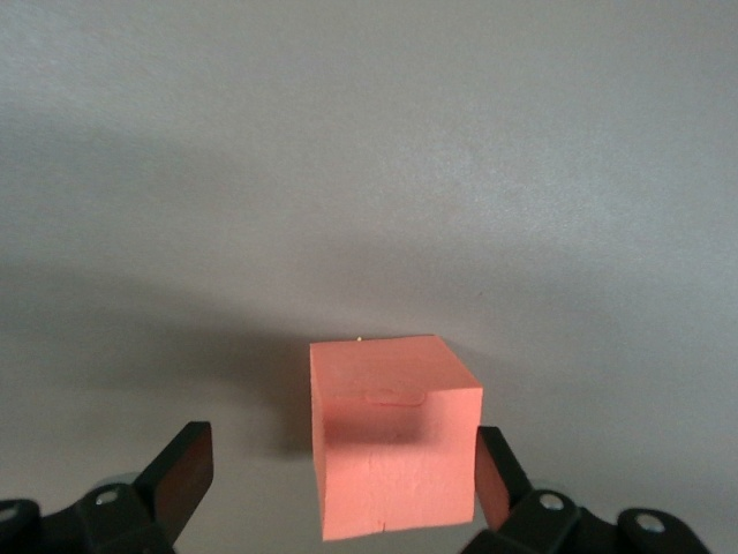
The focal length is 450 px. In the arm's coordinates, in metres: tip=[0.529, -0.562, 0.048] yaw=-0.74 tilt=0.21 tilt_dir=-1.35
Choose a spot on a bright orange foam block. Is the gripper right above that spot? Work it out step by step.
Bright orange foam block: at (396, 401)
Going straight down, the gripper lands at: (344, 451)
Offset right in the picture ≈ 0.019 m
Offset up in the picture ≈ 0.021 m
Picture right, in the arm's axes = (cos(yaw), sin(yaw)) = (cos(-0.74), sin(-0.74)) = (0.738, -0.674)
Picture up, in the arm's axes = (-sin(yaw), cos(yaw)) = (0.674, 0.738)
Move = offset right * picture right + offset up * picture up = 0.019 * (0.738, -0.674) + 0.021 * (0.674, 0.738) = (0.028, 0.003) m
Target = tip + move = (0.529, -0.562) + (0.028, 0.003) = (0.557, -0.559) m
Distance to move = sqrt(0.028^2 + 0.003^2) = 0.028 m
Lined up (within 0.02 m)? 0.028 >= 0.02, so no
